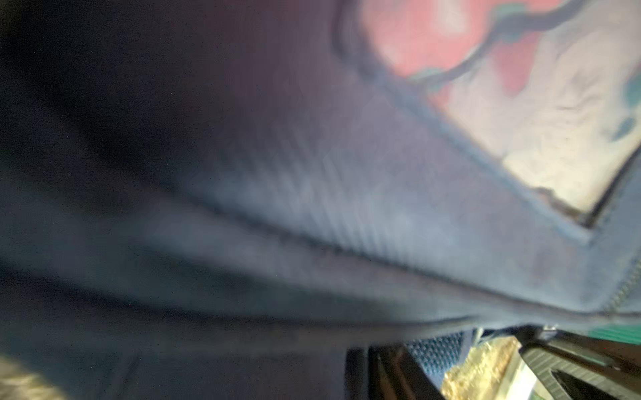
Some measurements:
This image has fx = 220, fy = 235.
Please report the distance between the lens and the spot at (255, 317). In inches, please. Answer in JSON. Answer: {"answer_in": 3.0}
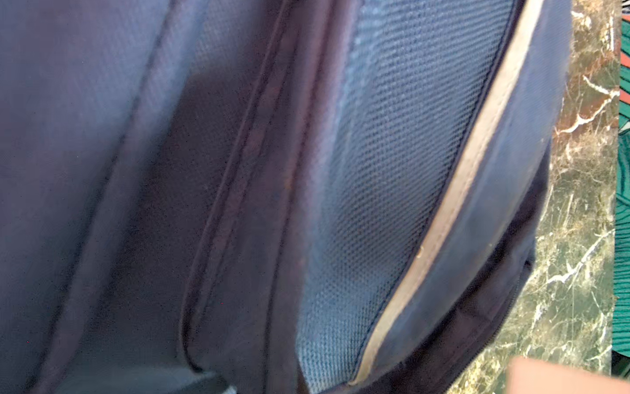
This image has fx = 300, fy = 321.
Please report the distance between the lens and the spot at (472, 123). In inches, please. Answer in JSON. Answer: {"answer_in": 4.1}
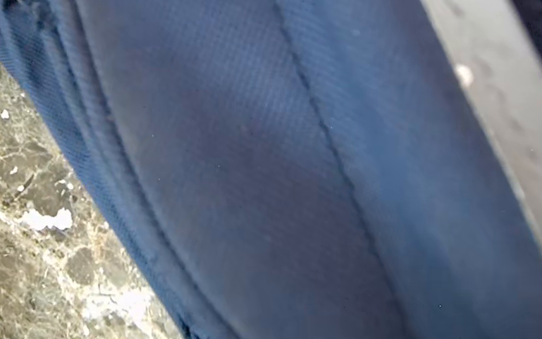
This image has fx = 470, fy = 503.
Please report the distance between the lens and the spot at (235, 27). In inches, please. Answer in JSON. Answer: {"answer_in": 3.0}
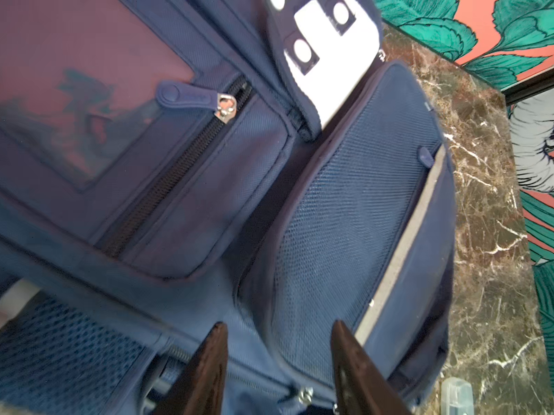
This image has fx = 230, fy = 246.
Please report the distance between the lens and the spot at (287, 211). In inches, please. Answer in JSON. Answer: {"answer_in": 5.0}
